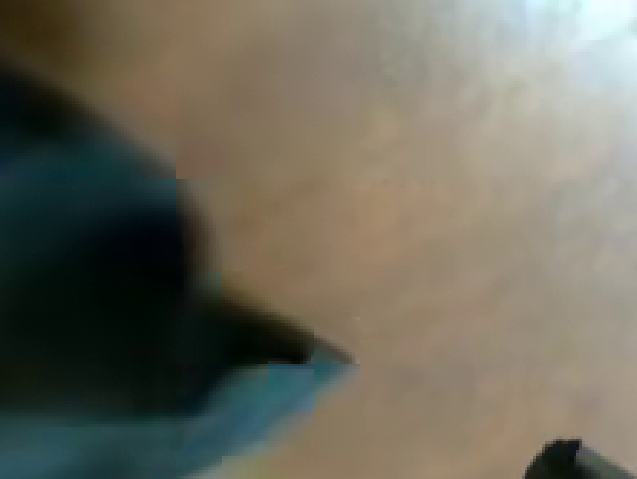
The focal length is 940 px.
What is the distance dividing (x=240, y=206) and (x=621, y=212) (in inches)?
2.63

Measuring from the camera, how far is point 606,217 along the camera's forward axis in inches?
6.41

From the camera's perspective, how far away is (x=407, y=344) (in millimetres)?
176

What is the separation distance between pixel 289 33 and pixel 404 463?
13.0cm

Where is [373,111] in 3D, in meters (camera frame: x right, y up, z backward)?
(0.007, 0.017, -0.126)

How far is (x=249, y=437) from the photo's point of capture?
185mm

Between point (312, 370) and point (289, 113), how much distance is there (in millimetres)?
64

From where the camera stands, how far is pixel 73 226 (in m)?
0.125

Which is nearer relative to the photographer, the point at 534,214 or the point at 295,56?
the point at 295,56

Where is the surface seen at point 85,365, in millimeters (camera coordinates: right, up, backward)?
(-38, -20, -149)

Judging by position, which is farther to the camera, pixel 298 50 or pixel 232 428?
pixel 232 428

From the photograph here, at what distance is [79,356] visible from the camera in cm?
14.8

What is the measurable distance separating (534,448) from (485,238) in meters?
0.089

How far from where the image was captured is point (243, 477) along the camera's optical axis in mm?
200

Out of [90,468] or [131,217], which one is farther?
[90,468]

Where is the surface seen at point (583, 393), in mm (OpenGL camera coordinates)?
(55, -32, -213)

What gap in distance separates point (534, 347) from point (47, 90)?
117 mm

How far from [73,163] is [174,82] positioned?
17 millimetres

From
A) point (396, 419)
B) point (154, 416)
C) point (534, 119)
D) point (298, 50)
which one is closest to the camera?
point (298, 50)

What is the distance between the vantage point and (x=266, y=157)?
0.415ft

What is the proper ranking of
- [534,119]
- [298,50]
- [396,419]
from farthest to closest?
[396,419]
[534,119]
[298,50]

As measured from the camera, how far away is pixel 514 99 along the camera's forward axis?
0.132m

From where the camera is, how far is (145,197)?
125 millimetres
